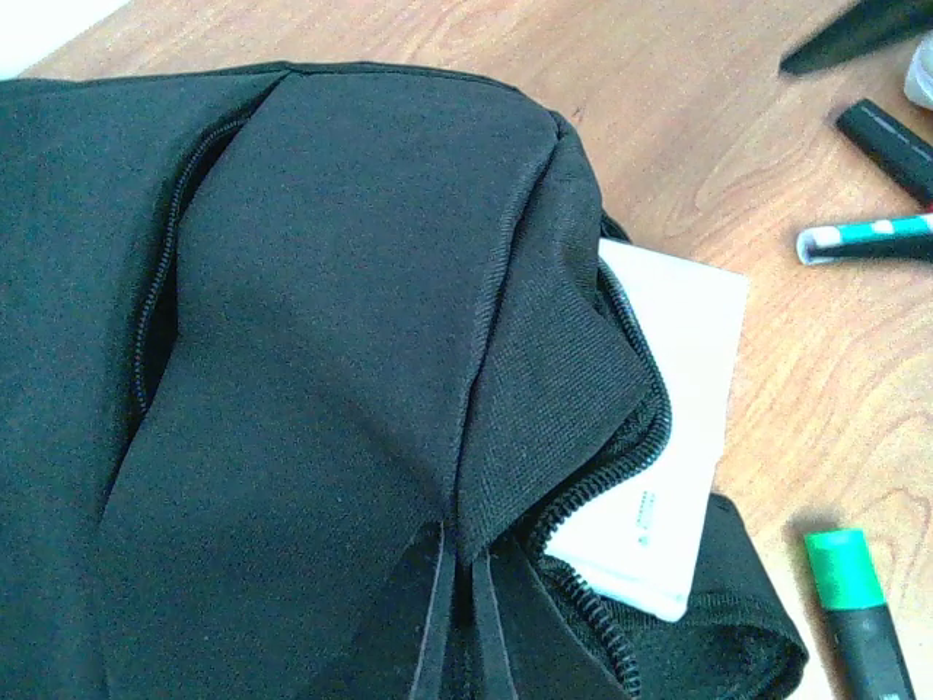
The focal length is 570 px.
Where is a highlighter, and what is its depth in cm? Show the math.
Location: (850, 591)
Edges: (830, 627), (888, 608)
Span in pixels = sqrt((888 - 830)**2 + (627 - 608)**2) = 61 px
Physical span ~ 2.5 cm
Depth = focal length * physical span / span in pixels = 570 * 2.5 / 61 = 23.4 cm
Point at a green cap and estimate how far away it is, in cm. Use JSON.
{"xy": [840, 560], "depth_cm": 25.5}
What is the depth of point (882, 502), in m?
0.277
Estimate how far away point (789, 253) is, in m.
0.320
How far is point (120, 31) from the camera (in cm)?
39.7
